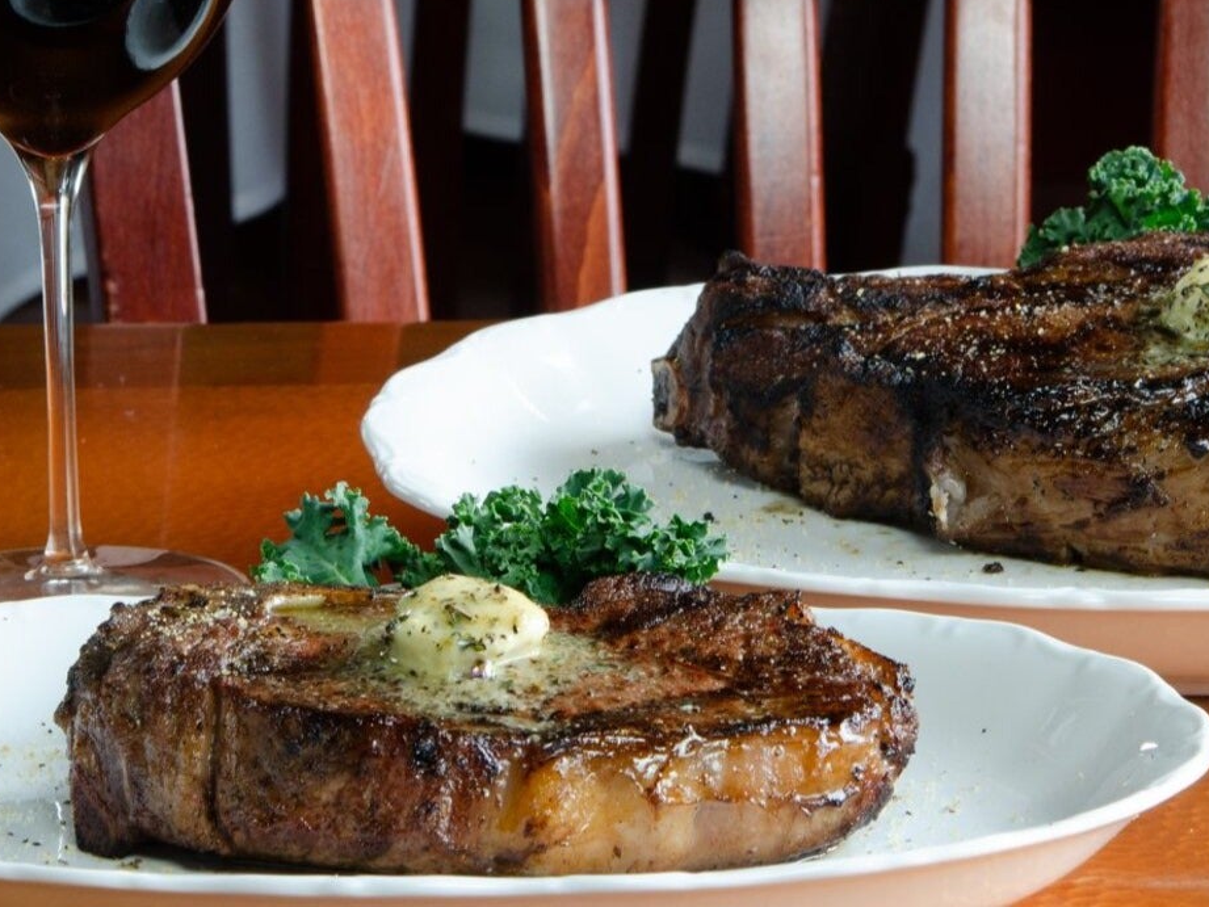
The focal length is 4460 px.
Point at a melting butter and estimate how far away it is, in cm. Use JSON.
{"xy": [464, 628], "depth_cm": 79.4}
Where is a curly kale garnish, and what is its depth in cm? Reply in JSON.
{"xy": [502, 540], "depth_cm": 86.8}
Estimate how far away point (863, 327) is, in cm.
100.0
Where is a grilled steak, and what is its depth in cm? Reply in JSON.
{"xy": [1146, 416], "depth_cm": 93.3}
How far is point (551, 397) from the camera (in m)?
1.053
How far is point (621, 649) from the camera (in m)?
0.809
